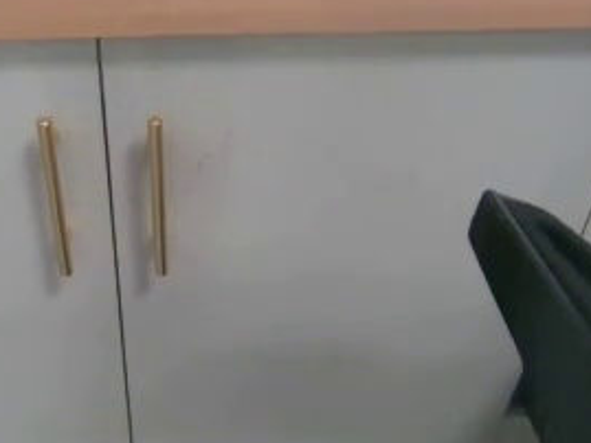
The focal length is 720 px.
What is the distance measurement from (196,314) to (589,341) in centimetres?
58.0

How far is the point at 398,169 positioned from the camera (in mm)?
591

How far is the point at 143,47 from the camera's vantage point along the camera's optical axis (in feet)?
1.596

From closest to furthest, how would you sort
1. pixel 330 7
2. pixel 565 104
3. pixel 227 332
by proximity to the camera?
pixel 330 7, pixel 565 104, pixel 227 332

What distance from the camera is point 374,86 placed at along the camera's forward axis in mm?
539

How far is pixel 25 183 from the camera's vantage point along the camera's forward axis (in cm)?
54.0

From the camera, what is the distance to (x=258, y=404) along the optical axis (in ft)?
2.481

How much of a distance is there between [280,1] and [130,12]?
0.102 metres

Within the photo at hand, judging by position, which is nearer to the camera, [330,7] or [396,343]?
[330,7]

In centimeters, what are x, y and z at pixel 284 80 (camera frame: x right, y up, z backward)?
(-1.1, 10.2, -52.2)

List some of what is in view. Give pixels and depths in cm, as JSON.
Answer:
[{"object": "cabinet doors", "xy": [117, 286], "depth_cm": 62.4}]

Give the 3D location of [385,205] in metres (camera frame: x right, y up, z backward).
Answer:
(0.070, 0.013, -0.611)

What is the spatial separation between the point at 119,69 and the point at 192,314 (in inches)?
10.14

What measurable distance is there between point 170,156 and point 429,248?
0.247 metres

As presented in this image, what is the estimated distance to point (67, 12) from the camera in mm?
460

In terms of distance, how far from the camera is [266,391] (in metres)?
0.745

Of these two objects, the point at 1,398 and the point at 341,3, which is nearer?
the point at 341,3

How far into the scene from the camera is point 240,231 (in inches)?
23.83
